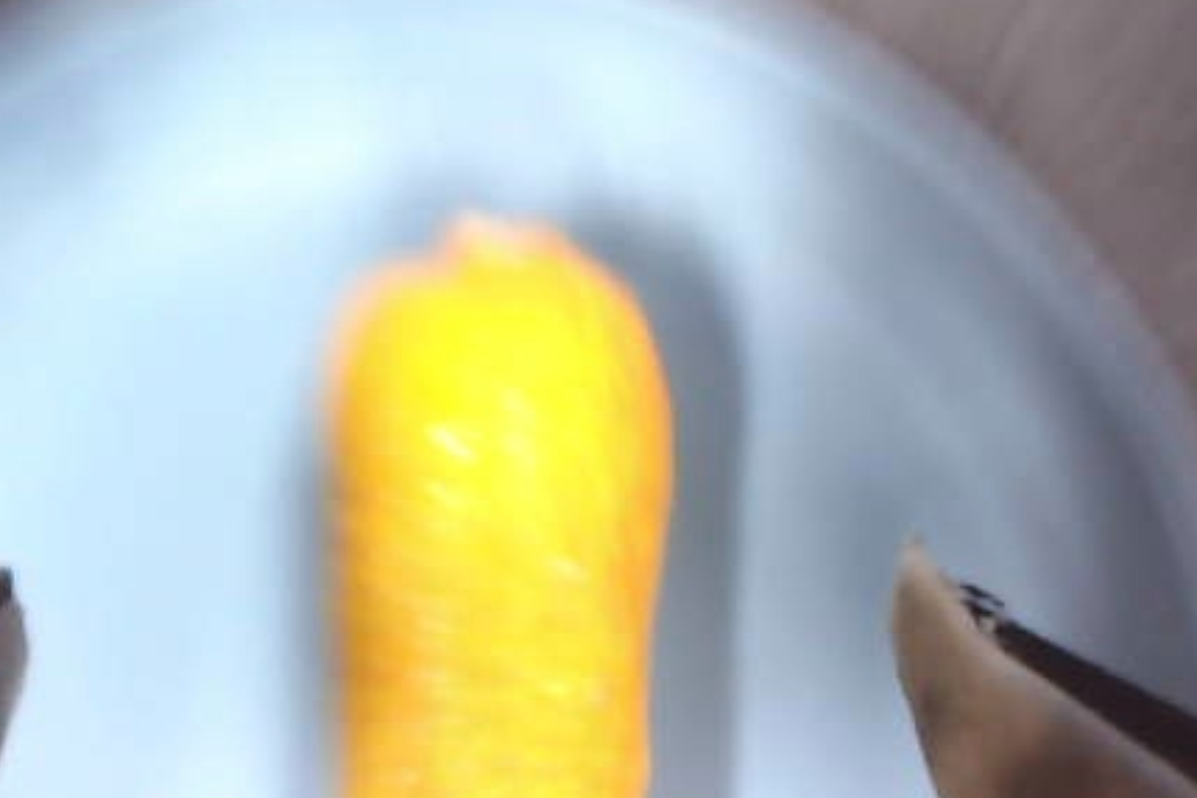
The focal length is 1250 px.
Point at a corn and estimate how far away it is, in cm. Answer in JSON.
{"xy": [495, 673], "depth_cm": 12.8}
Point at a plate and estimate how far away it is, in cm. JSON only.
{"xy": [54, 336], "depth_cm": 17.9}
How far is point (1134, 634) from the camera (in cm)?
14.2
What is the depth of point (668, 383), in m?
0.16
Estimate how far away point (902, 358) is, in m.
0.15
